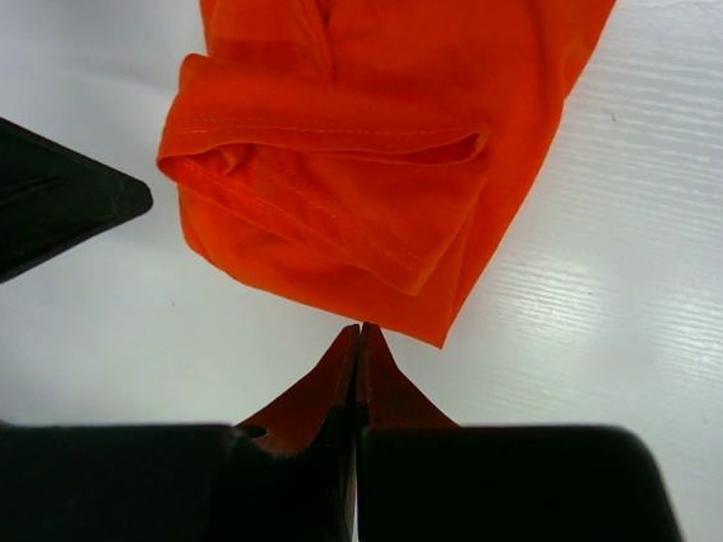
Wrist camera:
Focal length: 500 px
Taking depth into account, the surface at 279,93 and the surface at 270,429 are 17.9 cm apart.
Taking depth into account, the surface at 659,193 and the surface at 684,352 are 8.1 cm apart.
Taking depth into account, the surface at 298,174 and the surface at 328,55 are 5.7 cm apart.
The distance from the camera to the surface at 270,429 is 7.4 cm.
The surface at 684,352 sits 23.5 cm from the camera.
